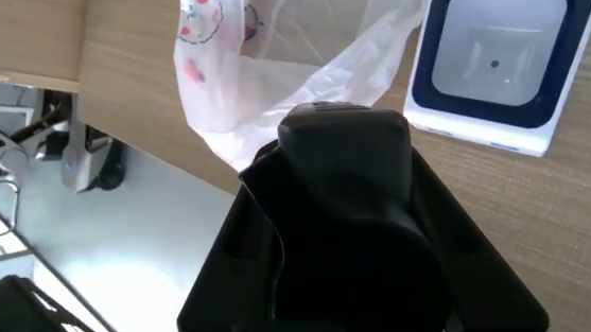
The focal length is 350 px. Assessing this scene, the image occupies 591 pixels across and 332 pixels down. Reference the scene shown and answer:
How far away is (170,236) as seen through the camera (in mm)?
1653

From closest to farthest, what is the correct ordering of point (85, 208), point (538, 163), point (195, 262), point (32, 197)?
point (538, 163)
point (195, 262)
point (85, 208)
point (32, 197)

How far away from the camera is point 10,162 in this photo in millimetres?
1507

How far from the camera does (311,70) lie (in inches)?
13.60

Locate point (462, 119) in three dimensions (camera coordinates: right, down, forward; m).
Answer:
(0.109, -0.031, 0.225)

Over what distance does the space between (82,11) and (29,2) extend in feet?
0.236

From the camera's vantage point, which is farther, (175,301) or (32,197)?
(32,197)

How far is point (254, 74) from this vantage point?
14.21 inches

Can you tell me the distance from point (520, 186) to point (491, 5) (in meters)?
0.132

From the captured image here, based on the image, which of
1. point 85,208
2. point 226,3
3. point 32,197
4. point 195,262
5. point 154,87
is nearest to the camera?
point 226,3

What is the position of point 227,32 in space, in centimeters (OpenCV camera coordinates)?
(-7.1, -14.0, 36.6)

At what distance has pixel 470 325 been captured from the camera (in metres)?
0.065

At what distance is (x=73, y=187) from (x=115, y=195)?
0.293 m

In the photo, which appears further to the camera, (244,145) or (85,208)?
(85,208)

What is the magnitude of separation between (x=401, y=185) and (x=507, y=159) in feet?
0.711

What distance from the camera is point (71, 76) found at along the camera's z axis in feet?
2.011

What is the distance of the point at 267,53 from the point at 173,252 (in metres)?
1.484

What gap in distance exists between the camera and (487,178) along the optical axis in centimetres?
26.7

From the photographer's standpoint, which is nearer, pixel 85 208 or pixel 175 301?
pixel 175 301

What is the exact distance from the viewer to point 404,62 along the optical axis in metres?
0.293

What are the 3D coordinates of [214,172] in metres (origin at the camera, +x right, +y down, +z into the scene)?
(-0.098, 0.008, 0.427)

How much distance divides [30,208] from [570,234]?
3039mm

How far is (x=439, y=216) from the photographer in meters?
0.090
